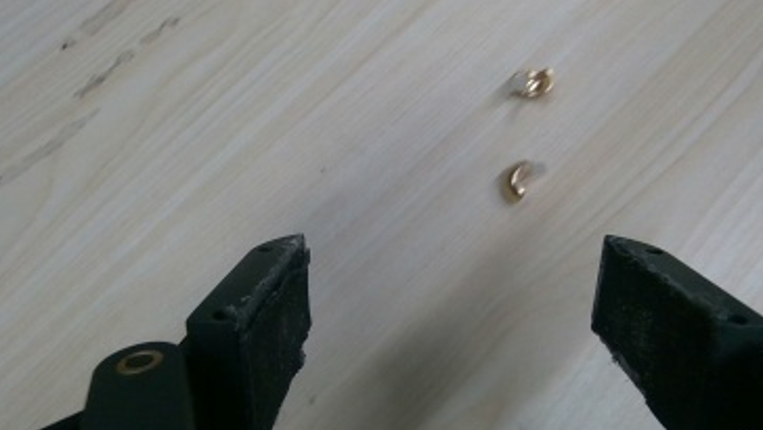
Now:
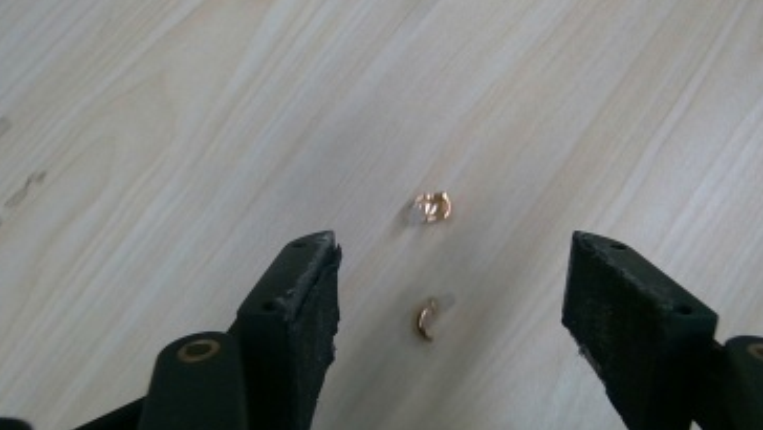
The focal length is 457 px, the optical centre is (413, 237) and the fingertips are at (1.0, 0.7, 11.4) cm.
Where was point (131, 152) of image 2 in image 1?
[257, 9]
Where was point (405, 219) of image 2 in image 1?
[506, 93]
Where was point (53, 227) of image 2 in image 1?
[177, 64]
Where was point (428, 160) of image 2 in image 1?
[533, 46]
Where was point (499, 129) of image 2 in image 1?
[606, 25]
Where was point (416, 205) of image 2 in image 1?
[518, 81]
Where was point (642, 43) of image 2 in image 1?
out of view
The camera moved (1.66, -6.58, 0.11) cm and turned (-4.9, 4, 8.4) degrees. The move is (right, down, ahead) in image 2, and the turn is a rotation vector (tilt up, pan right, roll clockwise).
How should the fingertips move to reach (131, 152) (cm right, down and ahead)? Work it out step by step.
Match in image 1: (257, 9)
Lens distortion: small
With the camera's turn undone = (257, 9) rotated by (4.9, -4, -8.4) degrees = (175, -20)
Shift in y = -20 - 152 = -172 px
Pixels from centre = -20 - 237 = -257 px
Depth = (focal length * move down - pixels from centre * move ahead) / shift = (457 * (-6.58) - (-257) * 0.11) / (-172) = (-3007.06 - (-28.27)) / (-172) = -2978.79 / (-172) = 17.3 cm
Right of the camera = (x - centre x) * depth / focal length = (131 - 413) * 17.3 / 457 = -10.7 cm
Down from the camera = (y - centre y) * depth / focal length = (152 - 237) * 17.3 / 457 = -3.2 cm
Offset = (right, down, depth) - fingertips = (-10.7, -3.2, 17.3) - (1.0, 0.7, 11.4) = (-11.7, -3.9, 5.9) cm
Between the fingers? no
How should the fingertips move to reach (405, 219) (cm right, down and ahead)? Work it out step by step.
Match in image 1: (506, 93)
Lens distortion: small
With the camera's turn undone = (506, 93) rotated by (4.9, -4, -8.4) degrees = (450, 40)
Shift in y = 40 - 219 = -179 px
Pixels from centre = 40 - 237 = -197 px
Depth = (focal length * move down - pixels from centre * move ahead) / shift = (457 * (-6.58) - (-197) * 0.11) / (-179) = (-3007.06 - (-21.67)) / (-179) = -2985.39 / (-179) = 16.7 cm
Right of the camera = (x - centre x) * depth / focal length = (405 - 413) * 16.7 / 457 = -0.3 cm
Down from the camera = (y - centre y) * depth / focal length = (219 - 237) * 16.7 / 457 = -0.7 cm
Offset = (right, down, depth) - fingertips = (-0.3, -0.7, 16.7) - (1.0, 0.7, 11.4) = (-1.3, -1.4, 5.3) cm
Between the fingers? no
